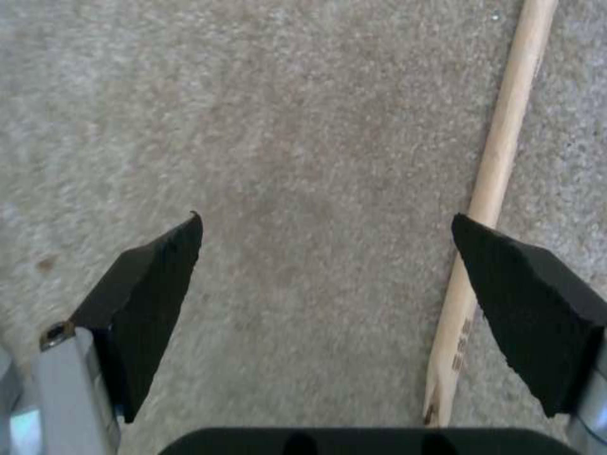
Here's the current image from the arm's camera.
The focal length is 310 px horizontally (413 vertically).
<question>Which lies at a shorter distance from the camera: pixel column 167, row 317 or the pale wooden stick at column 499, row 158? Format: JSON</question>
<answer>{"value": "pixel column 167, row 317"}</answer>
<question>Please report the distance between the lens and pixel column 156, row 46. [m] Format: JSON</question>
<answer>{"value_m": 0.190}</answer>
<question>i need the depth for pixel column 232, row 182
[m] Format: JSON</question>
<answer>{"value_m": 0.184}</answer>
